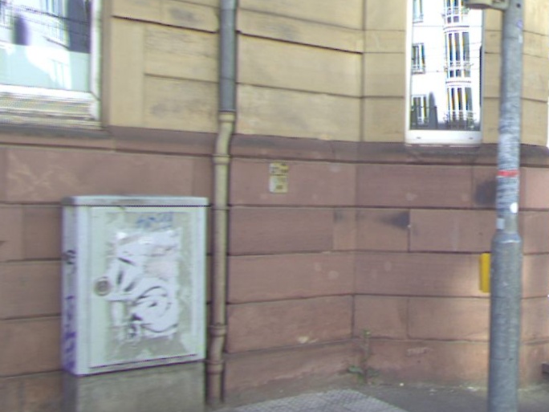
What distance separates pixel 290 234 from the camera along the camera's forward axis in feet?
18.7

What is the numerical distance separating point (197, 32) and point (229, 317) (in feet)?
6.05

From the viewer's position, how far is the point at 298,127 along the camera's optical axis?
19.1 ft

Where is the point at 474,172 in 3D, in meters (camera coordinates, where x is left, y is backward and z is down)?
(-1.47, -5.74, -0.24)

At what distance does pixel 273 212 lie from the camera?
18.5 ft

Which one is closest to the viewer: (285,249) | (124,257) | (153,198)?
(124,257)

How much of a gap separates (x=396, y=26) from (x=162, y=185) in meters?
2.09

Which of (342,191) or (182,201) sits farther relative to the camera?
(342,191)

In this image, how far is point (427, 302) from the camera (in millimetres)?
5840

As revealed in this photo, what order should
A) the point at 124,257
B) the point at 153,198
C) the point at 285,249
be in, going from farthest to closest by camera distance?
the point at 285,249
the point at 153,198
the point at 124,257

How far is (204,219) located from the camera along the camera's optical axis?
508 cm

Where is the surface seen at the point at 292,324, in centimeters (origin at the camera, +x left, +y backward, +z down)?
(-14, -574, 81)

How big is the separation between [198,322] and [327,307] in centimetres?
117

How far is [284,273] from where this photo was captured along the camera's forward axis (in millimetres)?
5696

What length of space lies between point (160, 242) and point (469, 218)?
2.25 m

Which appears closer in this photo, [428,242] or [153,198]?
[153,198]

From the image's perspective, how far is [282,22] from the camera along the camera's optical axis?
571 centimetres

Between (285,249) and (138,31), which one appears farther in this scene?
(285,249)

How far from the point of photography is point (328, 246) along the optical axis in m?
5.86

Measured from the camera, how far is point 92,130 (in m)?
5.39

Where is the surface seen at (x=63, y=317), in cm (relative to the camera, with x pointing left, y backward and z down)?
(118, -498, 62)

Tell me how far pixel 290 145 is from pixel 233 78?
1.99 ft

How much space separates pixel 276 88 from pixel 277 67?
15cm
